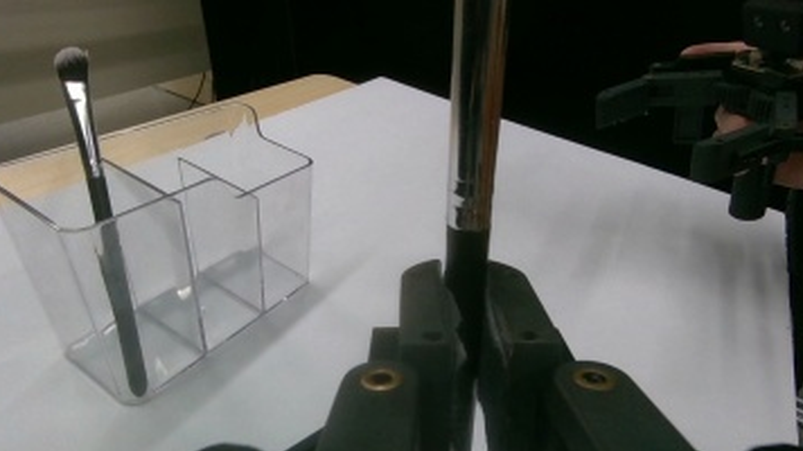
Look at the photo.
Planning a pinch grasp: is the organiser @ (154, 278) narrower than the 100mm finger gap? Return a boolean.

false

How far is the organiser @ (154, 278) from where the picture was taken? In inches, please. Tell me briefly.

From the viewpoint of this photo, the organiser @ (154, 278) is 8.0in away.

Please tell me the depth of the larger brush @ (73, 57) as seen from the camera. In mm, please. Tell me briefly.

The larger brush @ (73, 57) appears at a camera distance of 204mm.

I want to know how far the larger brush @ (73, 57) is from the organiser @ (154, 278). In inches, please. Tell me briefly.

Measured point to point, the larger brush @ (73, 57) and the organiser @ (154, 278) are 3.9in apart.

